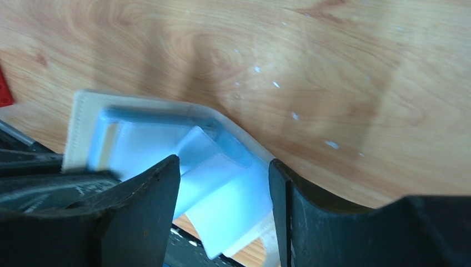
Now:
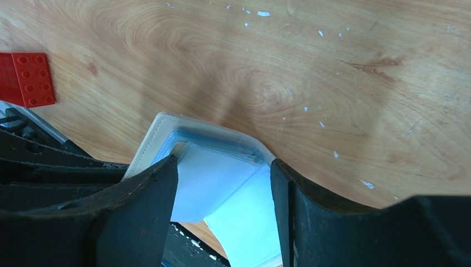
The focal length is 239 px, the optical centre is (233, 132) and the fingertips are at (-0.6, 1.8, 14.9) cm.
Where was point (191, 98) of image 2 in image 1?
[142, 77]
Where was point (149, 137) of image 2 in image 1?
[75, 120]
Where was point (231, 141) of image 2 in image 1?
[180, 114]
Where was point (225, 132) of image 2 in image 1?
[171, 105]
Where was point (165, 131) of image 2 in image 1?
[93, 112]
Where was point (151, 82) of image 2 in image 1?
[101, 66]
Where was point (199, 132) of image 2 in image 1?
[136, 109]
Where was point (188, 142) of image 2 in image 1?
[120, 120]
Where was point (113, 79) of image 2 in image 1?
[64, 69]
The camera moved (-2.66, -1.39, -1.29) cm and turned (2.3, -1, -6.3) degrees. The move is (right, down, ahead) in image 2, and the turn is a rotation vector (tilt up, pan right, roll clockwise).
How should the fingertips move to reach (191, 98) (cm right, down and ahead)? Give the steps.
Match in image 1: (142, 77)
Lens distortion: small
Corrected for the turn = (142, 77) rotated by (-2.3, 1, 6.3) degrees = (153, 78)
Shift in x = 153 - 191 = -38 px
Pixels from centre = 153 - 233 = -80 px
Depth = (focal length * move right - pixels from centre * move ahead) / shift = (239 * (-2.66) - (-80) * (-1.29)) / (-38) = (-635.74 - 103.2) / (-38) = -738.94 / (-38) = 19.4 cm
Right of the camera = (x - centre x) * depth / focal length = (191 - 233) * 19.4 / 239 = -3.4 cm
Down from the camera = (y - centre y) * depth / focal length = (98 - 132) * 19.4 / 239 = -2.8 cm
From the fingertips = (right, down, depth) - fingertips = (-3.4, -2.8, 19.4) - (-0.6, 1.8, 14.9) = (-2.8, -4.6, 4.5) cm
Would the fingertips close on that exact spot? no
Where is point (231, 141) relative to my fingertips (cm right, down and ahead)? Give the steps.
Match in image 1: (180, 114)
Lens distortion: small
Corrected for the turn = (180, 114) rotated by (-2.3, 1, 6.3) degrees = (186, 118)
Shift in x = 186 - 231 = -45 px
Pixels from centre = 186 - 233 = -47 px
Depth = (focal length * move right - pixels from centre * move ahead) / shift = (239 * (-2.66) - (-47) * (-1.29)) / (-45) = (-635.74 - 60.63) / (-45) = -696.37 / (-45) = 15.5 cm
Right of the camera = (x - centre x) * depth / focal length = (231 - 233) * 15.5 / 239 = -0.1 cm
Down from the camera = (y - centre y) * depth / focal length = (141 - 132) * 15.5 / 239 = 0.6 cm
From the fingertips = (right, down, depth) - fingertips = (-0.1, 0.6, 15.5) - (-0.6, 1.8, 14.9) = (0.5, -1.2, 0.6) cm
Would the fingertips close on that exact spot? maybe
